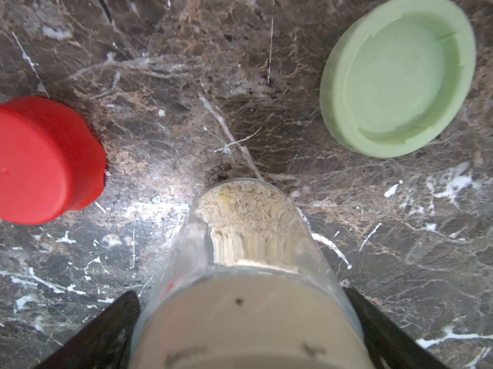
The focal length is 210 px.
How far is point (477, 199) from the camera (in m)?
0.157
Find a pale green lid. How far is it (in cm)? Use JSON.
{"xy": [399, 76], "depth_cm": 12.2}
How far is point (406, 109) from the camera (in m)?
0.128
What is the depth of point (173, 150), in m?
0.141
